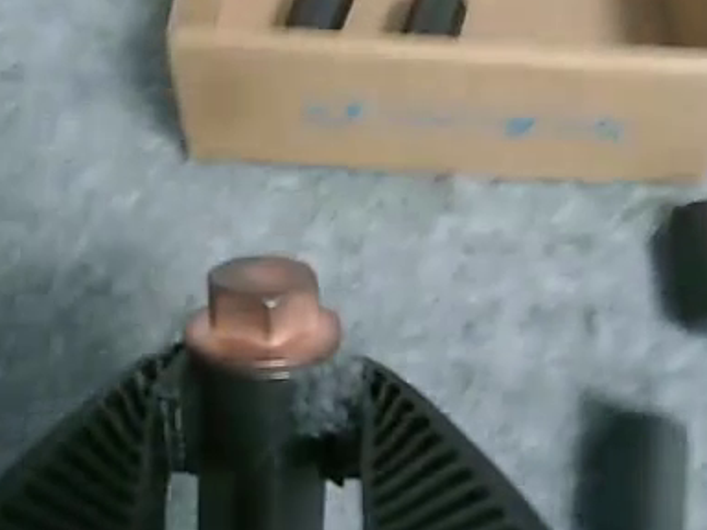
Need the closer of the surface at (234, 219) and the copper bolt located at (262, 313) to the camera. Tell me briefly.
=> the copper bolt located at (262, 313)
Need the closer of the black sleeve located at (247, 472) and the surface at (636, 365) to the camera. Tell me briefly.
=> the black sleeve located at (247, 472)
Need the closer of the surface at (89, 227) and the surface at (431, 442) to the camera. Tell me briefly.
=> the surface at (431, 442)
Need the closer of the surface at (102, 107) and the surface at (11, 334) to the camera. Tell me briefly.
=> the surface at (11, 334)
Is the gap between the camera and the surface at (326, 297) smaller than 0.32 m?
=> Yes.
